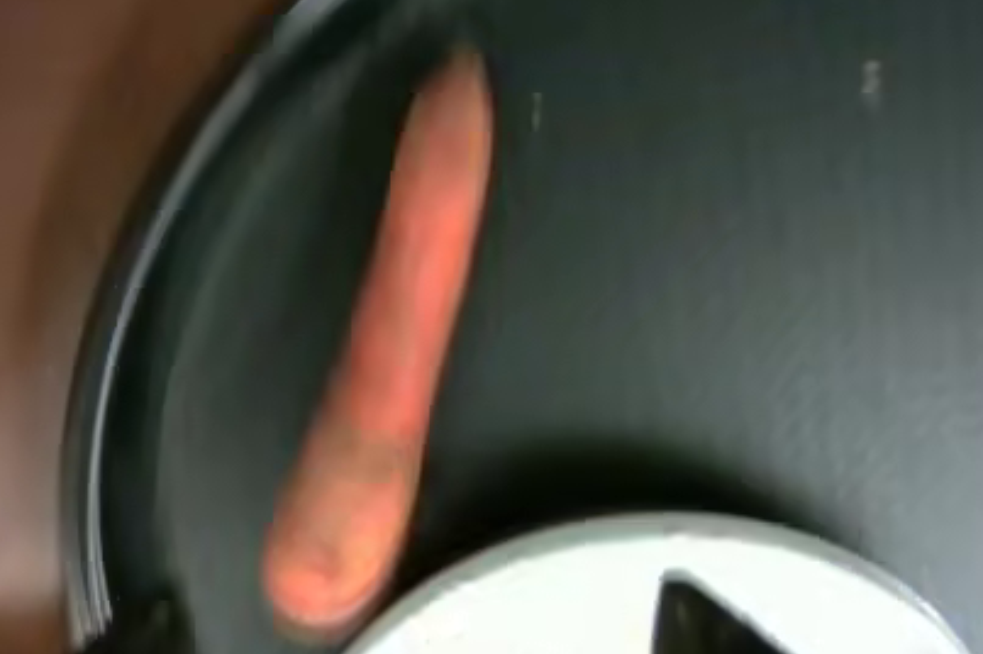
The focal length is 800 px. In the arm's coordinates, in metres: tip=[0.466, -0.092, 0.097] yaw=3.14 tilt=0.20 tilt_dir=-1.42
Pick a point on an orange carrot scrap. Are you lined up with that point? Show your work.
Orange carrot scrap: at (391, 337)
Going straight down, the gripper lands at: (439, 393)
Error right in the image ≈ -0.010 m
Error up in the image ≈ 0.014 m
Image right, in the arm's axes = (cos(yaw), sin(yaw)) = (cos(3.14), sin(3.14)) = (-1.000, 0.002)
Image up, in the arm's axes = (-sin(yaw), cos(yaw)) = (-0.002, -1.000)
Move = error right × image right + error up × image up = -0.010 × (-1.000, 0.002) + 0.014 × (-0.002, -1.000) = (0.010, -0.014) m
New position = tip + move = (0.466, -0.092) + (0.010, -0.014) = (0.476, -0.106) m
Distance to move = √(0.010² + (-0.014)²) = 0.017 m
Lined up (within 0.02 m)? 0.017 < 0.02, so yes
